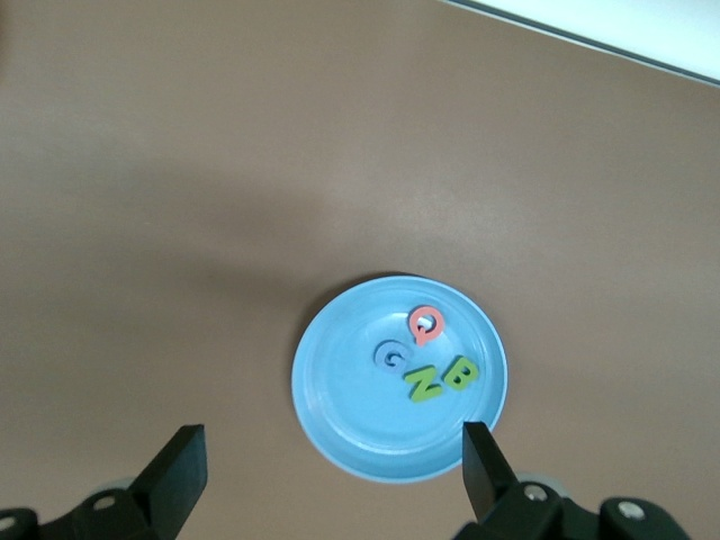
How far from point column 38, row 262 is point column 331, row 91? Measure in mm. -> 313 mm
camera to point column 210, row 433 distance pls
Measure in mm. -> 424 mm
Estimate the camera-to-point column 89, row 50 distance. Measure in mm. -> 380 mm
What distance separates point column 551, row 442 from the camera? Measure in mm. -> 437 mm
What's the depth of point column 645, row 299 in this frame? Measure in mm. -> 422 mm
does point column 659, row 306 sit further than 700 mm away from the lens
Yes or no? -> no
